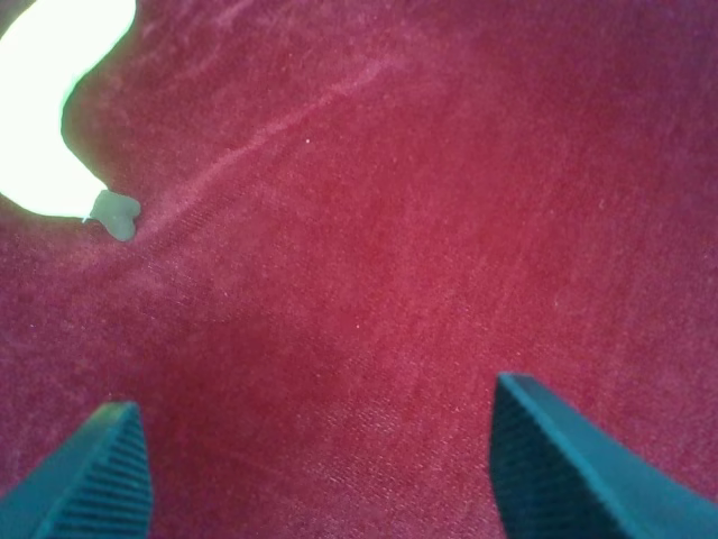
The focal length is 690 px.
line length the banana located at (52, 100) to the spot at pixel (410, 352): 26.3 cm
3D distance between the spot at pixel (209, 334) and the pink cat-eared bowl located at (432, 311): not in the image
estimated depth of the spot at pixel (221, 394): 35.3 cm
